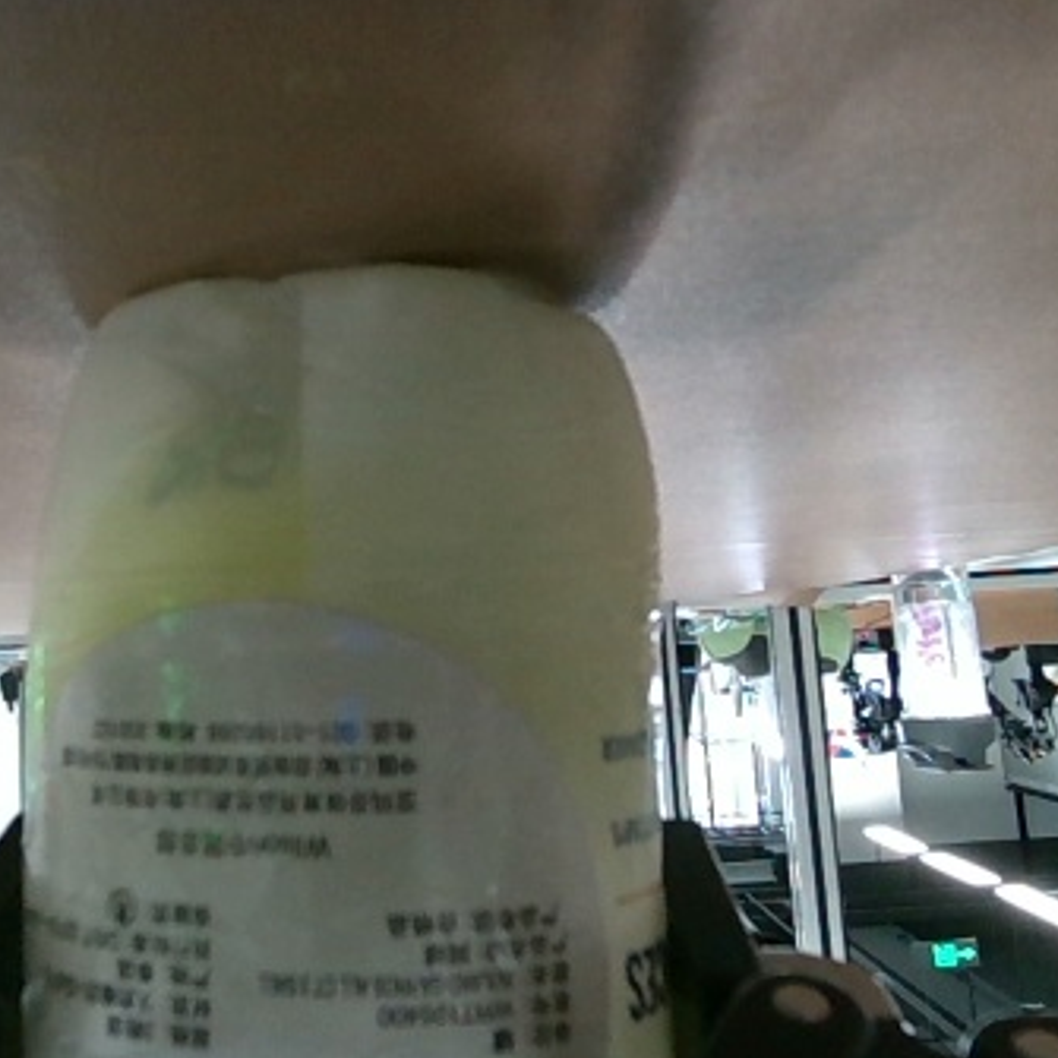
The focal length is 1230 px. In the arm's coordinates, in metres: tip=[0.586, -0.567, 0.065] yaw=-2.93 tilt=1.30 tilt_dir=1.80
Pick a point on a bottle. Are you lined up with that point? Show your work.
Bottle: at (342, 854)
Where the gripper would land if lowered straight down: (324, 365)
Error right in the image ≈ 0.005 m
Error up in the image ≈ 0.065 m (as if seen from straight overhead; perspective puts the point's pixel below the landing spot)
Image right, in the arm's axes = (cos(yaw), sin(yaw)) = (cos(-2.93), sin(-2.93)) = (-0.978, -0.210)
Image up, in the arm's axes = (-sin(yaw), cos(yaw)) = (0.210, -0.978)
Move = error right × image right + error up × image up = 0.005 × (-0.978, -0.210) + 0.065 × (0.210, -0.978) = (0.009, -0.065) m
Goal = tip + move = (0.586, -0.567) + (0.009, -0.065) = (0.595, -0.632) m
Length of the move = √(0.009² + (-0.065)²) = 0.066 m
Lined up (within 0.02 m)? 0.066 ≥ 0.02, so no
